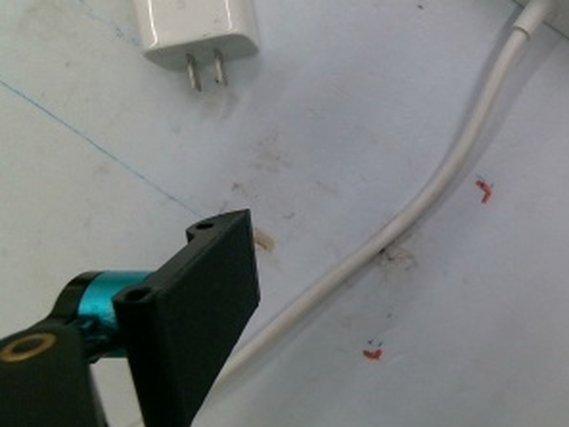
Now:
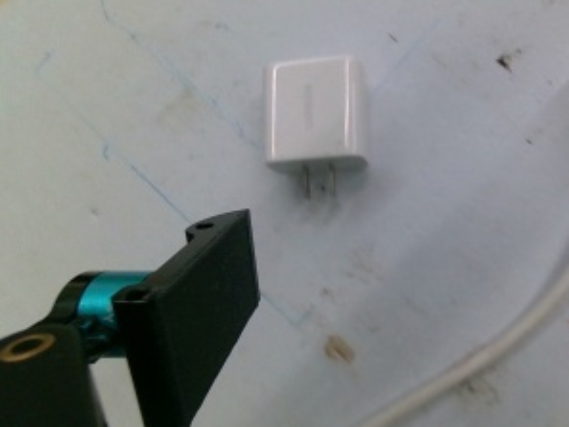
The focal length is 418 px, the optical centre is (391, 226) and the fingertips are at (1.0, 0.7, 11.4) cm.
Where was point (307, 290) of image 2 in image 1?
[217, 187]
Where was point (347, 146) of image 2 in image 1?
[227, 24]
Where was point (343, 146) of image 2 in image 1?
[222, 24]
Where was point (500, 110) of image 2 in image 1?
out of view
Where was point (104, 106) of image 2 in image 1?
out of view
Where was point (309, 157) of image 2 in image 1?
[188, 41]
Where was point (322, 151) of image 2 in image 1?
[201, 33]
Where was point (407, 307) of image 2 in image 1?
[318, 189]
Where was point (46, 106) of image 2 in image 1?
out of view
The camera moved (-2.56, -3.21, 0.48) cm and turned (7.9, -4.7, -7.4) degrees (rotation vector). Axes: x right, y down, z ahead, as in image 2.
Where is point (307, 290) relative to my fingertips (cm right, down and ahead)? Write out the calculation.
Match in image 1: (217, 187)
Lens distortion: small
With the camera's turn undone = (217, 187) rotated by (-7.9, 4.7, 7.4) degrees = (259, 226)
Shift in y = 226 - 290 = -64 px
Pixels from centre = 226 - 226 = 0 px
Depth = (focal length × move down - pixels from centre × move ahead) / shift = (418 × (-3.21) - 0 × 0.48) / (-64) = (-1341.78 - 0) / (-64) = -1341.78 / (-64) = 21.0 cm
Right of the camera = (x - centre x) × depth / focal length = (307 - 391) × 21.0 / 418 = -4.2 cm
Down from the camera = (y - centre y) × depth / focal length = (290 - 226) × 21.0 / 418 = 3.2 cm
Offset = (right, down, depth) - fingertips = (-4.2, 3.2, 21.0) - (1.0, 0.7, 11.4) = (-5.2, 2.5, 9.6) cm
Between the fingers? no
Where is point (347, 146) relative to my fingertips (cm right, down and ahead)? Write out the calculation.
Match in image 1: (227, 24)
Lens distortion: small
With the camera's turn undone = (227, 24) rotated by (-7.9, 4.7, 7.4) degrees = (295, 80)
Shift in y = 80 - 146 = -66 px
Pixels from centre = 80 - 226 = -146 px
Depth = (focal length × move down - pixels from centre × move ahead) / shift = (418 × (-3.21) - (-146) × 0.48) / (-66) = (-1341.78 - (-70.08)) / (-66) = -1271.7 / (-66) = 19.3 cm
Right of the camera = (x - centre x) × depth / focal length = (347 - 391) × 19.3 / 418 = -2.0 cm
Down from the camera = (y - centre y) × depth / focal length = (146 - 226) × 19.3 / 418 = -3.7 cm
Offset = (right, down, depth) - fingertips = (-2.0, -3.7, 19.3) - (1.0, 0.7, 11.4) = (-3.0, -4.4, 7.9) cm
Between the fingers? no
